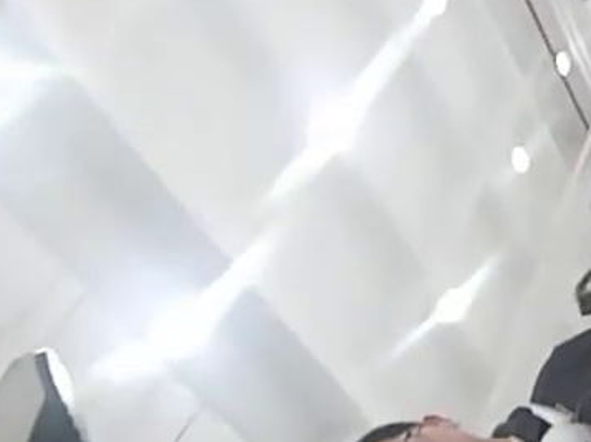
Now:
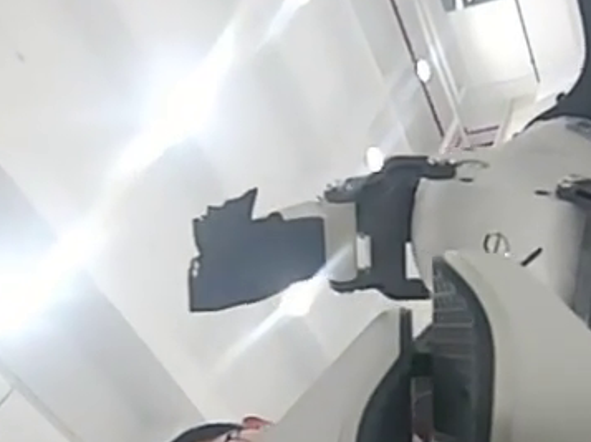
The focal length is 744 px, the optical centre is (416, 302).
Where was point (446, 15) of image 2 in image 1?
[583, 4]
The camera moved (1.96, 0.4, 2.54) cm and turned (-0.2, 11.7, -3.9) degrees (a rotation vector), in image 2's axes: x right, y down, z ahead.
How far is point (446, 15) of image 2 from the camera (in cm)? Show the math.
Match in image 1: (583, 4)
Lens distortion: small
With the camera's turn undone = (583, 4) rotated by (0.2, -11.7, 3.9) degrees = (448, 16)
Parallax in x = 448 - 446 = 2 px, too small to triangulate
Estimated depth ≈ 640.9 cm
